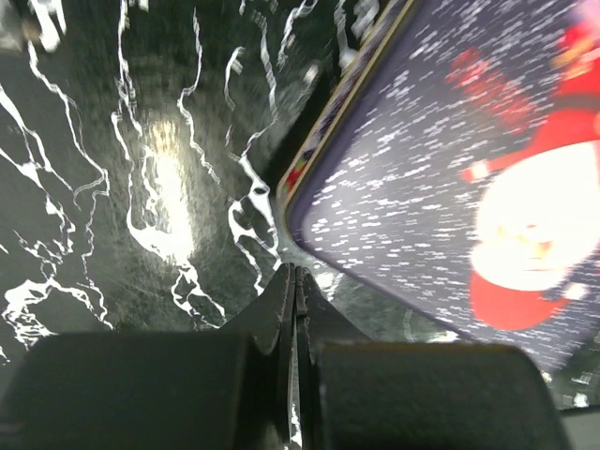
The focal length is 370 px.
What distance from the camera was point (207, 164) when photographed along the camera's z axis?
0.194m

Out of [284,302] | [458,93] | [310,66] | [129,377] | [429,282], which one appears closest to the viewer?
[129,377]

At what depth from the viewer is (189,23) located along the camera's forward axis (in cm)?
17.2

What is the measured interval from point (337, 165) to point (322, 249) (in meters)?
0.035

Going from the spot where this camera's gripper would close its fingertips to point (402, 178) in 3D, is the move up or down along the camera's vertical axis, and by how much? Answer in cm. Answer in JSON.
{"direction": "up", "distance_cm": 3.9}

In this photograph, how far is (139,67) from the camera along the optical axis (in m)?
0.175

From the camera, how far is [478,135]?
0.142 metres

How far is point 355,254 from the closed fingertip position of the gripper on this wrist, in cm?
2.6

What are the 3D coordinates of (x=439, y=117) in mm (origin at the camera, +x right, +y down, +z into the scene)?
(52, -42, 138)

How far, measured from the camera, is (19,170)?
0.183m

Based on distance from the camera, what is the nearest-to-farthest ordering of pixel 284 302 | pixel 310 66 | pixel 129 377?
pixel 129 377 < pixel 284 302 < pixel 310 66

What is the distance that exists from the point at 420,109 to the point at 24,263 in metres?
0.216

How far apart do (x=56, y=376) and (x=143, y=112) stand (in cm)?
17.6

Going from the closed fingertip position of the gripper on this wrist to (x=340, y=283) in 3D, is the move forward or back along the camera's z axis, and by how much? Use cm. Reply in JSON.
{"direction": "forward", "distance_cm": 8.0}

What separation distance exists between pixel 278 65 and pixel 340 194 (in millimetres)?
84

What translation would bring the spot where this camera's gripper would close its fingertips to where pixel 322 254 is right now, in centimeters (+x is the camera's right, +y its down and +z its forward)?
(1.0, -0.9, 0.2)

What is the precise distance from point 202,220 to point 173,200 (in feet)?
0.062

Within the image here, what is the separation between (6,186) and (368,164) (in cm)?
18.2

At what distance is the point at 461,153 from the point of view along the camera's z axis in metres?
0.144

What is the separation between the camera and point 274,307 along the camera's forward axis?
0.323 feet

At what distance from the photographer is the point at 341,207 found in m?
0.145

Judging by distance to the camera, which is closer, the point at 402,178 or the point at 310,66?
the point at 402,178

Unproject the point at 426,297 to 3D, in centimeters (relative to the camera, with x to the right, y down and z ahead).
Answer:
(5.6, 3.1, 16.4)

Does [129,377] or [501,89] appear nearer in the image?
[129,377]

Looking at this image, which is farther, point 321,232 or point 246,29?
point 246,29

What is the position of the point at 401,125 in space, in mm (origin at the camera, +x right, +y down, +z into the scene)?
(38, -39, 137)

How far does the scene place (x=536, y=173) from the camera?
15.1cm
